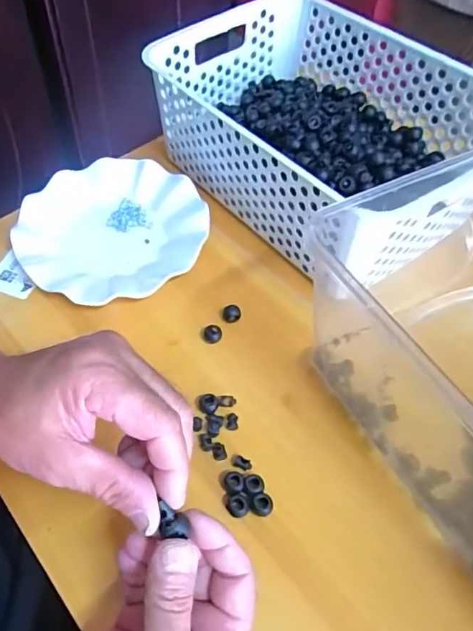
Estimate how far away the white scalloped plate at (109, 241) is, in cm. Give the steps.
Edges: (10, 232), (209, 232)
True size: about 19.6 cm
Size in the image = 209 - 10 = 199 px
Focal length: about 510 px
Distance = focal length * true size / size in the image = 510 * 19.6 / 199 = 50.2 cm
